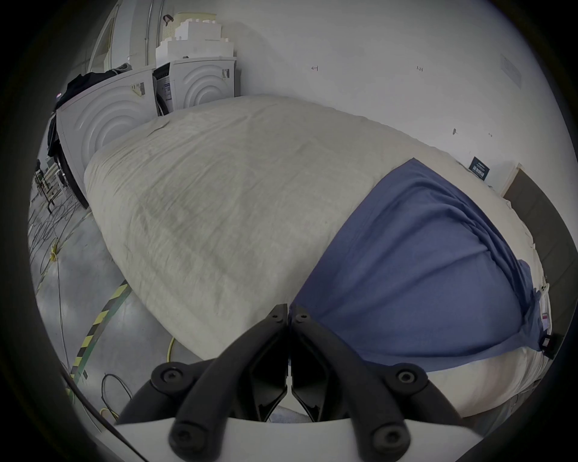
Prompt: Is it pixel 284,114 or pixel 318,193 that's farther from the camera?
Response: pixel 284,114

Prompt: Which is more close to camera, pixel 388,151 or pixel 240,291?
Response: pixel 240,291

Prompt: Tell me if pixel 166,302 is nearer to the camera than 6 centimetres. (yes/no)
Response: no

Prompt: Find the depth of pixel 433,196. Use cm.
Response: 25.8

